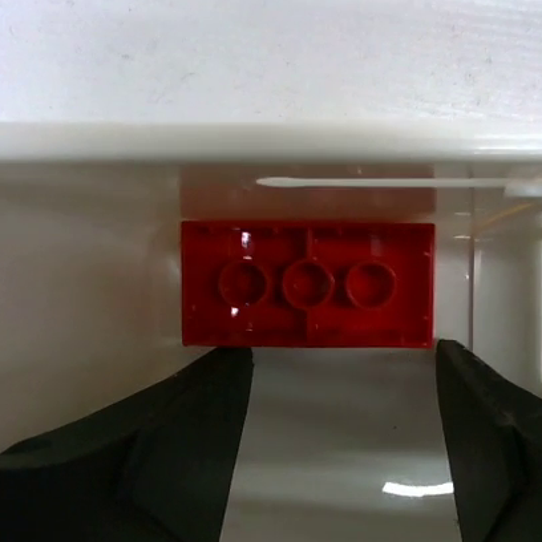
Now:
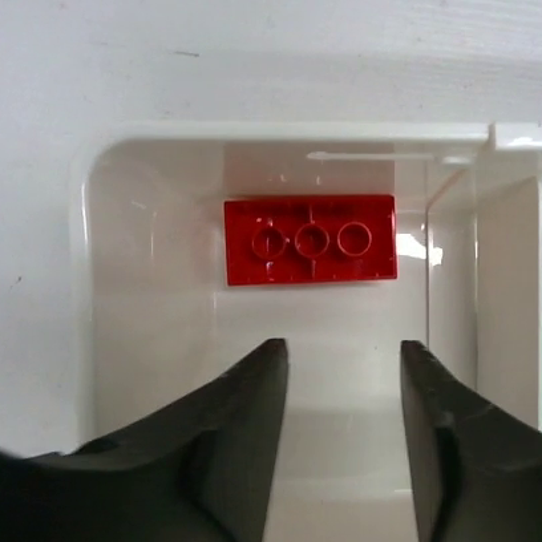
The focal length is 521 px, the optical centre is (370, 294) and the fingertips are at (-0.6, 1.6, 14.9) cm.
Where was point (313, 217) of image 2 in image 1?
[312, 251]
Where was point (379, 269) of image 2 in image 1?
[406, 331]
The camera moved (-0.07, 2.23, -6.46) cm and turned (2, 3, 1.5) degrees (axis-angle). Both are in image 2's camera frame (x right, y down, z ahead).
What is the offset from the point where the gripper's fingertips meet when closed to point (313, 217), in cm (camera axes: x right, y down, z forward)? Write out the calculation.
In image 1: (312, 251)
Lens distortion: small
With the camera's turn undone = (312, 251) rotated by (-2, -3, -1.5) degrees = (283, 271)
Parallax in y = 271 - 217 = 54 px
Pixels from centre = 271 - 294 = -23 px
Depth = (focal length * move down - pixels from centre * move ahead) / parallax = (521 * 2.23 - (-23) * (-6.46)) / 54 = (1161.83 - 148.58) / 54 = 1013.25 / 54 = 18.8 cm
Right of the camera = (x - centre x) * depth / focal length = (313 - 370) * 18.8 / 521 = -2.1 cm
Down from the camera = (y - centre y) * depth / focal length = (217 - 294) * 18.8 / 521 = -2.8 cm
From the fingertips = (right, down, depth) - fingertips = (-2.1, -2.8, 18.8) - (-0.6, 1.6, 14.9) = (-1.5, -4.4, 3.9) cm
Between the fingers? no
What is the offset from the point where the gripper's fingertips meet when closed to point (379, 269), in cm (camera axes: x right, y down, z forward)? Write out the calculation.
In image 1: (406, 331)
Lens distortion: small
With the camera's turn undone = (406, 331) rotated by (-2, -3, -1.5) degrees = (380, 349)
Parallax in y = 349 - 269 = 80 px
Pixels from centre = 349 - 294 = 55 px
Depth = (focal length * move down - pixels from centre * move ahead) / parallax = (521 * 2.23 - 55 * (-6.46)) / 80 = (1161.83 - (-355.3)) / 80 = 1517.13 / 80 = 19.0 cm
Right of the camera = (x - centre x) * depth / focal length = (379 - 370) * 19.0 / 521 = 0.3 cm
Down from the camera = (y - centre y) * depth / focal length = (269 - 294) * 19.0 / 521 = -0.9 cm
From the fingertips = (right, down, depth) - fingertips = (0.3, -0.9, 19.0) - (-0.6, 1.6, 14.9) = (0.9, -2.5, 4.1) cm
Between the fingers? no
